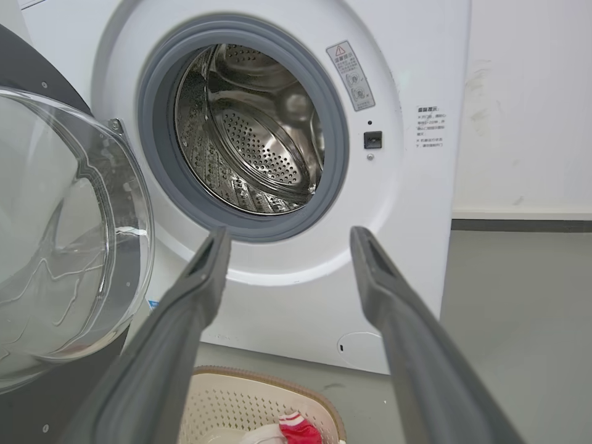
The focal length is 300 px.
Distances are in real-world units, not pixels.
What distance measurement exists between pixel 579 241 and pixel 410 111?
90.8 cm

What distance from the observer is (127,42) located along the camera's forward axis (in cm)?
42.4

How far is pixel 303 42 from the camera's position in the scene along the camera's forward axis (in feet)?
1.19

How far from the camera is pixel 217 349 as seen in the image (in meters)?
0.73

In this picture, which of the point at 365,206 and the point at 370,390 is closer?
the point at 365,206

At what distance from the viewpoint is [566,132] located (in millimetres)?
819

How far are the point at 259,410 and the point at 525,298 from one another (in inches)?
26.82

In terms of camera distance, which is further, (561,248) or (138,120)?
(561,248)

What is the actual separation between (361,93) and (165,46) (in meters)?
0.28

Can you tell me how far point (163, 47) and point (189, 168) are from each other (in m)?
0.22

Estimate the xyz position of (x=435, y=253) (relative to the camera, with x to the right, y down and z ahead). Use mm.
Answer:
(194, 44, 435)

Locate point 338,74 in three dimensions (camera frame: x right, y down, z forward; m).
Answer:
(0.050, -0.179, 0.370)

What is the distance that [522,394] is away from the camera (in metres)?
0.56

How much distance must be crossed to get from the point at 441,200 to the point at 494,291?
54.5cm

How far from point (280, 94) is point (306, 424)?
0.71 meters

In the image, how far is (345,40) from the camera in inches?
13.75

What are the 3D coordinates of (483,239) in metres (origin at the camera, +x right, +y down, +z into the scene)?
(0.586, 0.055, 0.975)

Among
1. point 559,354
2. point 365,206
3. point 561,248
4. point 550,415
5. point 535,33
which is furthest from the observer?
point 561,248

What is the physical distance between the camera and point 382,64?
1.129 ft

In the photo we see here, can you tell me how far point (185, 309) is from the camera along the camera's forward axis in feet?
0.26

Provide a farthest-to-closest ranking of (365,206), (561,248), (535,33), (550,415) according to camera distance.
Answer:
(561,248) → (535,33) → (550,415) → (365,206)

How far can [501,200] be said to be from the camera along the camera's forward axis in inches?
37.16

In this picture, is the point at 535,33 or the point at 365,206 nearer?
the point at 365,206
